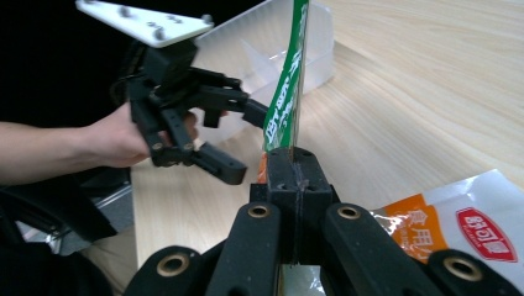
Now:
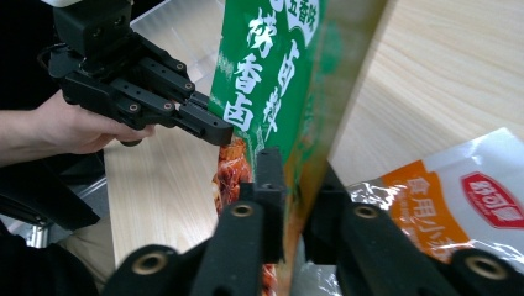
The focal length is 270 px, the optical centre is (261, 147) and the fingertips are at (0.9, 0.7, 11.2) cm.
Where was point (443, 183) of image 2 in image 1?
[440, 215]
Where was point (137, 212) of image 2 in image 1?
[160, 226]
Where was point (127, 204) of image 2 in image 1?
[151, 218]
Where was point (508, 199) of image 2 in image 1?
[497, 233]
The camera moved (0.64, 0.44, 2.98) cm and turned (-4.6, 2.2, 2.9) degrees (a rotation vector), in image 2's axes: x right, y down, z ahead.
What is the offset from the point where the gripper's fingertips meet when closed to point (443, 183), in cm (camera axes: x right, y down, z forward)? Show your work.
Same point in image 1: (440, 215)
Lens distortion: small, but the parallax is too slight for a reliable depth
Depth: about 18.2 cm
Right of the camera = (x - centre x) * depth / focal length = (443 - 261) * 18.2 / 270 = 12.3 cm
Down from the camera = (y - centre y) * depth / focal length = (183 - 147) * 18.2 / 270 = 2.4 cm
From the fingertips = (right, down, depth) - fingertips = (12.3, 2.4, 18.2) - (0.9, 0.7, 11.2) = (11.4, 1.7, 7.0) cm
Between the fingers? no
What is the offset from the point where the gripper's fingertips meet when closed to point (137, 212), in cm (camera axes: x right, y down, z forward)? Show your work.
Same point in image 1: (160, 226)
Lens distortion: small
Without the rotation = (160, 226) rotated by (4.6, -2.2, -2.9) degrees = (154, 209)
Disparity in x = 154 - 137 = 17 px
Pixels from centre = 154 - 261 = -107 px
Depth = (focal length * move right - pixels from centre * move ahead) / disparity = (270 * 0.64 - (-107) * 2.98) / 17 = (172.8 - (-318.86)) / 17 = 491.66 / 17 = 28.9 cm
Right of the camera = (x - centre x) * depth / focal length = (137 - 261) * 28.9 / 270 = -13.3 cm
Down from the camera = (y - centre y) * depth / focal length = (212 - 147) * 28.9 / 270 = 7.0 cm
From the fingertips = (right, down, depth) - fingertips = (-13.3, 7.0, 28.9) - (0.9, 0.7, 11.2) = (-14.2, 6.3, 17.7) cm
Between the fingers? no
